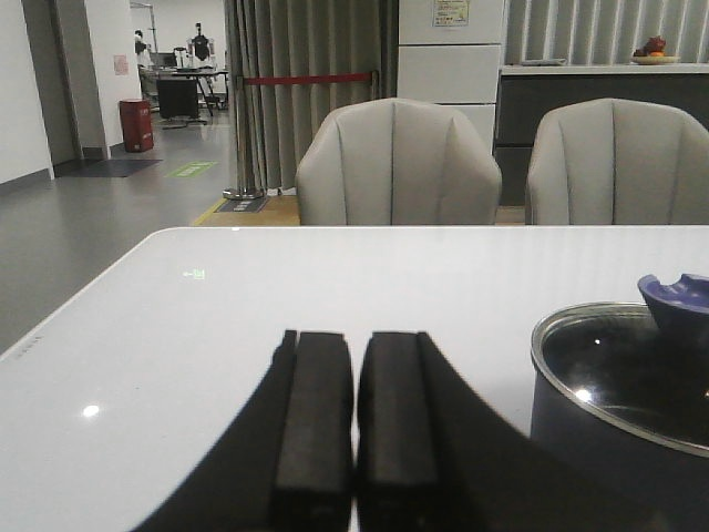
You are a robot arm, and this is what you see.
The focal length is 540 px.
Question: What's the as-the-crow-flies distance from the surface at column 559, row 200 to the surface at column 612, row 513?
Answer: Approximately 127.3 cm.

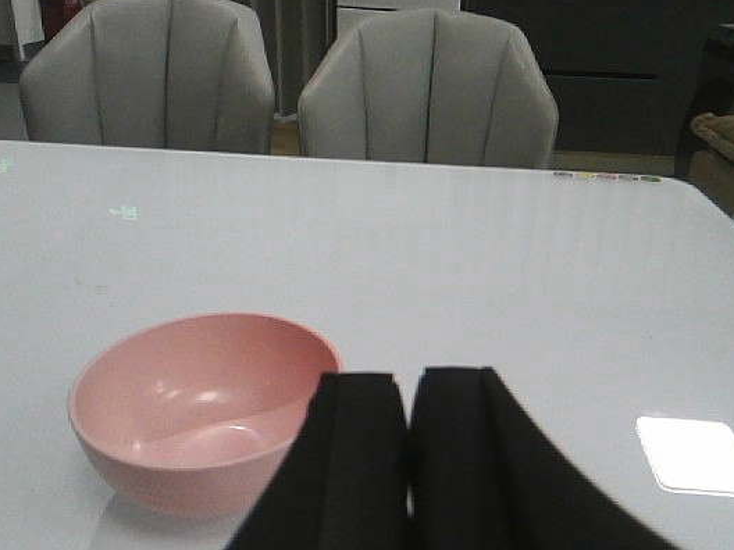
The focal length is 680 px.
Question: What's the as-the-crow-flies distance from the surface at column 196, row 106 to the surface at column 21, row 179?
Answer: Approximately 60.5 cm.

